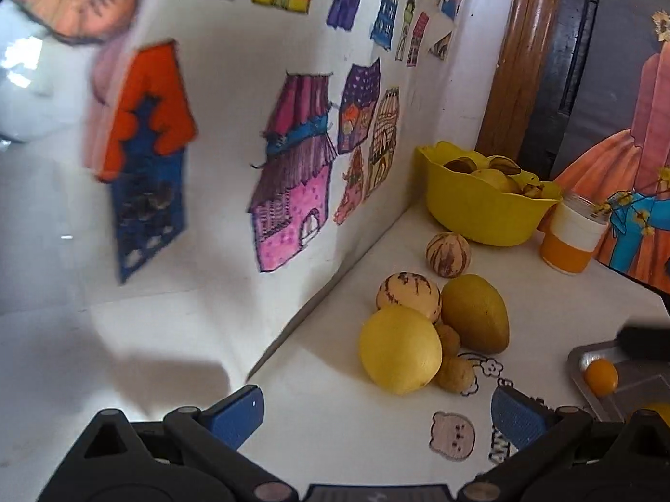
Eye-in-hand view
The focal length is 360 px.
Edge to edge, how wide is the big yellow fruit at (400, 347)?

53 mm

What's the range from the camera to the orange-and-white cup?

427 mm

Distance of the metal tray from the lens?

301 mm

